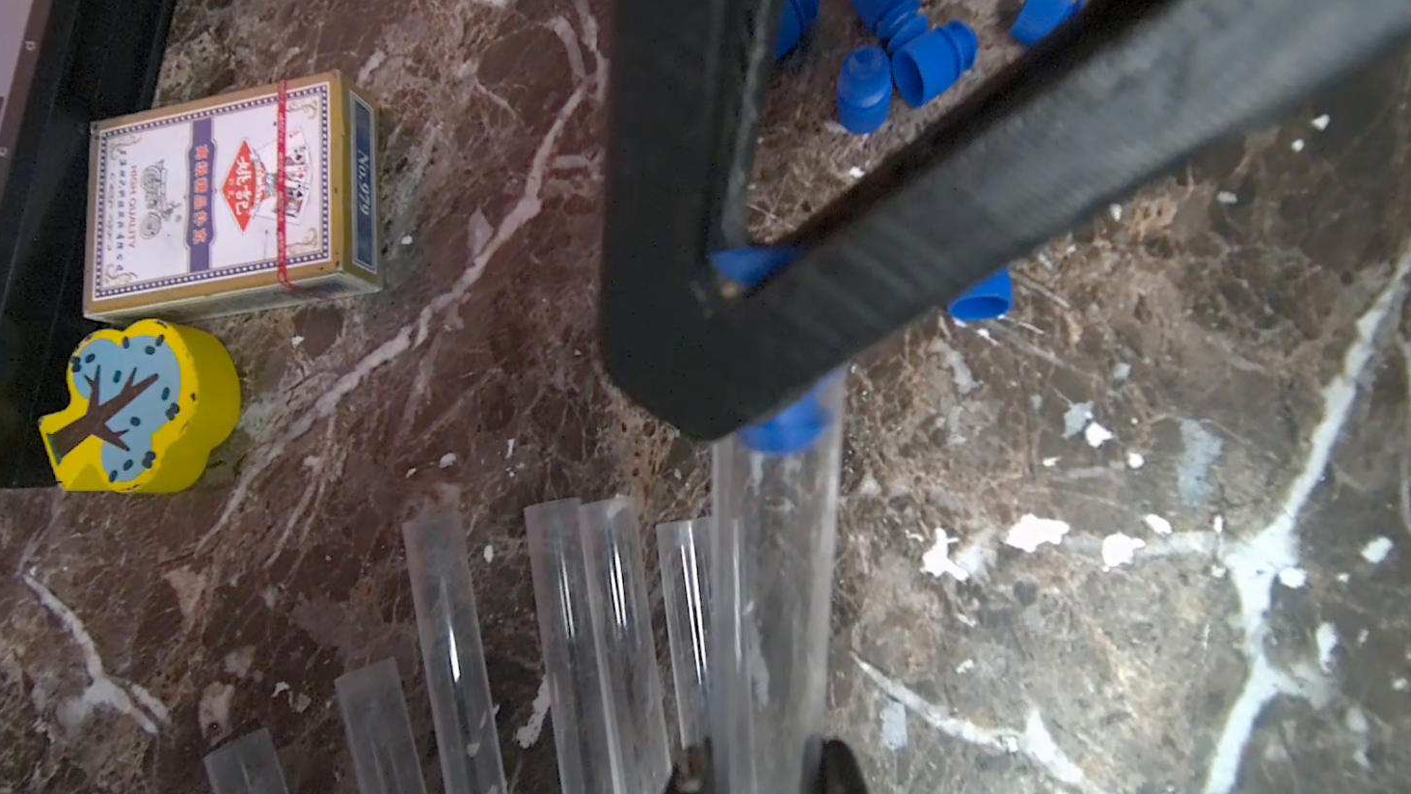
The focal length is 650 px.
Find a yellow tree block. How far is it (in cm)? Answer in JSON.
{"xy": [151, 377], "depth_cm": 19.5}
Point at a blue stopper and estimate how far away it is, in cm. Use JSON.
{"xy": [930, 64], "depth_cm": 17.1}
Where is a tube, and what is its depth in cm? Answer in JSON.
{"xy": [434, 533], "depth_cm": 18.9}
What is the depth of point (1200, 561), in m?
0.16
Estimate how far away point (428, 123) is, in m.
0.21
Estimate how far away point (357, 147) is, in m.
0.20
